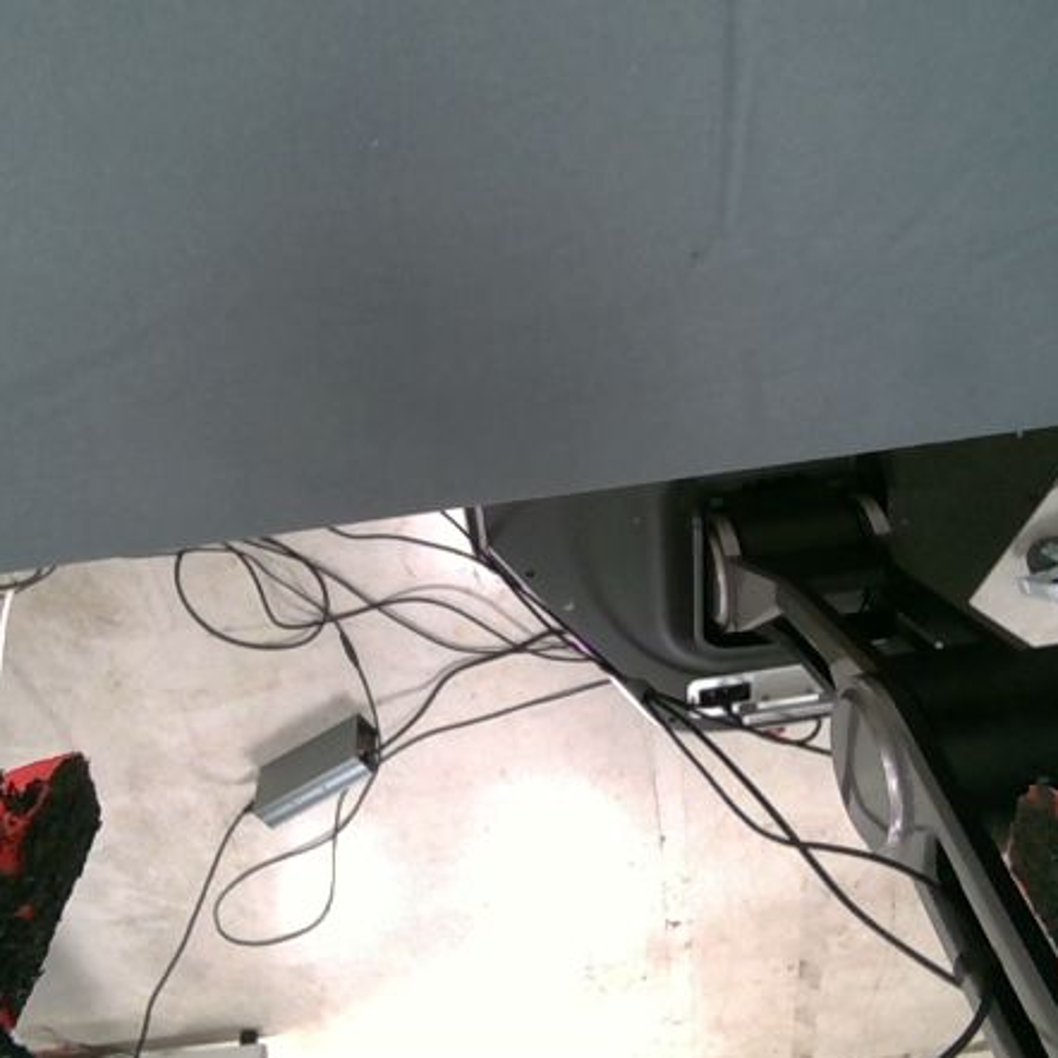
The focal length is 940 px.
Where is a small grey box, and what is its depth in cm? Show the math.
Pixel: (314, 771)
Opposite edges: (255, 803), (374, 737)
Apparent span = √((374 - 255)² + (803 - 737)²) = 136 px
True span ≈ 23.9 cm
Distance from the camera = focal length · true span / apparent span = 940 · 23.9 / 136 = 165.2 cm
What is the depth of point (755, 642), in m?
1.11
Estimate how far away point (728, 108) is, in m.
0.23
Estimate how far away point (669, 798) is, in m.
1.73
